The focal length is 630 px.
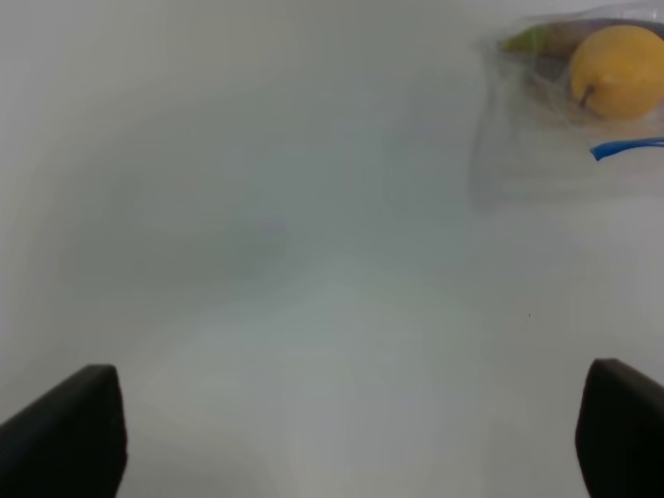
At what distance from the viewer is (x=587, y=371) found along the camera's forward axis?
428 millimetres

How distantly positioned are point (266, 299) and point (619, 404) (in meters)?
0.353

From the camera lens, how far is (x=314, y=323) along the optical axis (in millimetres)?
440

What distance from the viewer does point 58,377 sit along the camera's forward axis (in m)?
0.404

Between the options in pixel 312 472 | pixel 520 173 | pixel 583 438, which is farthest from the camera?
pixel 520 173

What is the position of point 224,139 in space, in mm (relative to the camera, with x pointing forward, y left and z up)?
(526, 94, 95)

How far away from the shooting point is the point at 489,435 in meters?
0.399

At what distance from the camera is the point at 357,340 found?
1.423ft

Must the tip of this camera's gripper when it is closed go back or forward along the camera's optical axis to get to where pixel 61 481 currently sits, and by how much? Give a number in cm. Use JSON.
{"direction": "back", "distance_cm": 2.8}

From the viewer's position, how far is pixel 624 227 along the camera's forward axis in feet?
1.658

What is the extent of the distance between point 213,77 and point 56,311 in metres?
0.252

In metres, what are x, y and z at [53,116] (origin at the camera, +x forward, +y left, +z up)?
(0.525, 0.235, 0.113)

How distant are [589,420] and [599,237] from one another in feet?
1.359

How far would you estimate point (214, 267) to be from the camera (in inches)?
18.05

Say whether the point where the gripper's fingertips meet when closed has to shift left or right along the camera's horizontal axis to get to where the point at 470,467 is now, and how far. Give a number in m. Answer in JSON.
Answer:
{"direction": "right", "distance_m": 0.077}

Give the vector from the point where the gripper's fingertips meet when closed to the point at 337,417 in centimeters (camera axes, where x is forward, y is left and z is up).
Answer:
(27.7, 0.3, -7.4)

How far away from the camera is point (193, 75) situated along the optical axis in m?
0.566

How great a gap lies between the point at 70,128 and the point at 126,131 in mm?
44

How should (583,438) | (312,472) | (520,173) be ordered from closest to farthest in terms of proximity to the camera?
(583,438) < (312,472) < (520,173)

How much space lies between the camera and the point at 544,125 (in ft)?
1.855

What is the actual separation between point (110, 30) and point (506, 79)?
0.374 metres

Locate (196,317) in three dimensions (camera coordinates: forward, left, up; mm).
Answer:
(436, 98, -45)

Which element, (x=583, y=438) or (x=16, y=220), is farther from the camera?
(x=16, y=220)

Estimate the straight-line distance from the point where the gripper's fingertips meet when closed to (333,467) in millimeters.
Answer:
276

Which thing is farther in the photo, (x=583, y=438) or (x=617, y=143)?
(x=617, y=143)

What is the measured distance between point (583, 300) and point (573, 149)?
0.503ft

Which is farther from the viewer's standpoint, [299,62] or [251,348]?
[299,62]
